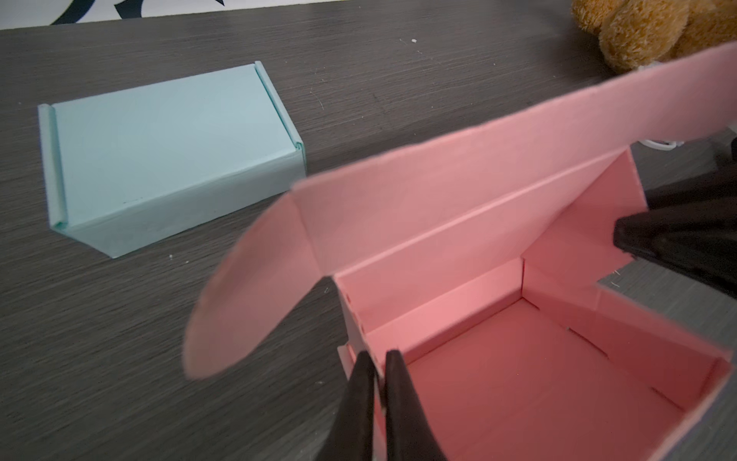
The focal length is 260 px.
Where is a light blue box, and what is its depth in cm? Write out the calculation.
Pixel: (159, 156)
Edges: (156, 84), (185, 229)
Apparent size = √((185 − 156)² + (229 − 84)²) = 148 px
Actual size ≈ 11.1 cm
Depth = focal length × actual size / apparent size = 260 × 11.1 / 148 = 19.5 cm
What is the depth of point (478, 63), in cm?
35.8
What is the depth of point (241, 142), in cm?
19.5
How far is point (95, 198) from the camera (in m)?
0.160
